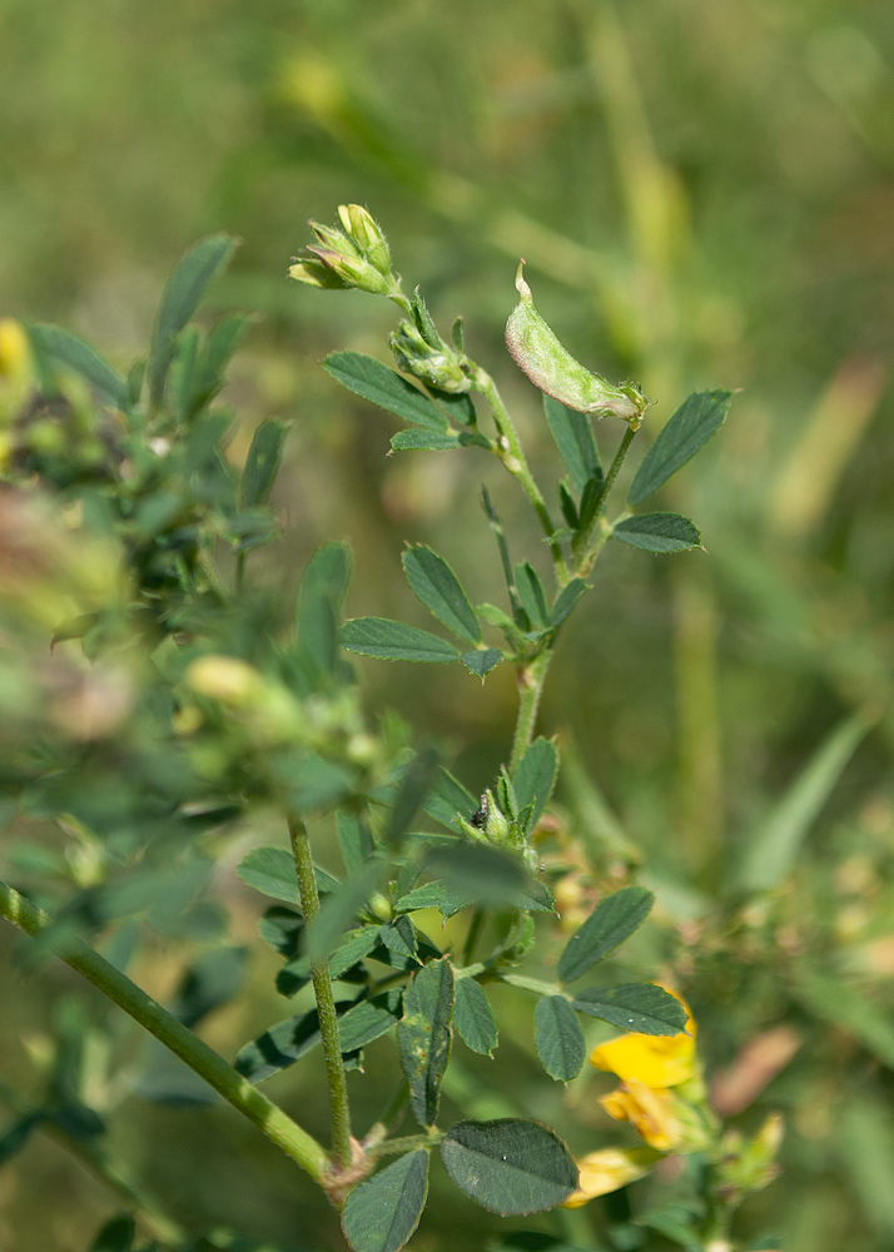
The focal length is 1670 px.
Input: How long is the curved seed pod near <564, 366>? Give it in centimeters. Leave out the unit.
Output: 1.4
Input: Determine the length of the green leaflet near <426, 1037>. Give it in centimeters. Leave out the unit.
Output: 1.4
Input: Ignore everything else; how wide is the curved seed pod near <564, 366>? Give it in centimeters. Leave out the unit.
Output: 0.4
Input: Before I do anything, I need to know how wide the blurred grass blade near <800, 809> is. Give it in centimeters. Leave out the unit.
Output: 0.5
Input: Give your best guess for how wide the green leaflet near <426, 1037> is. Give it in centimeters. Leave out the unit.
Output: 0.4
